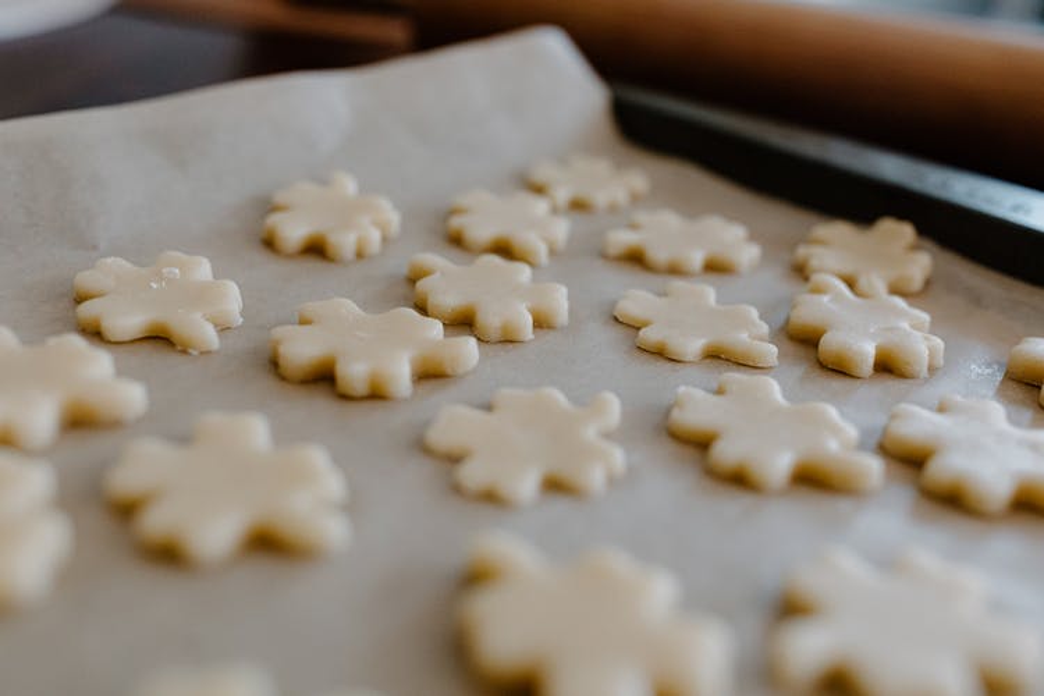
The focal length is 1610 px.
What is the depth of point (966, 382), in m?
0.425
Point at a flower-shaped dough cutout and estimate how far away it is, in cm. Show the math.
Position in the image: (230, 490)
Endpoints: (105, 482), (347, 499)
Size in pixels = sqrt((347 - 105)^2 + (499 - 482)^2) = 243 px
True size ≈ 5.0 cm
Distance = focal length * true size / size in pixels = 1610 * 5.0 / 243 = 33.1 cm
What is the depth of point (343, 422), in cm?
37.7
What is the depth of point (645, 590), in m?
0.315
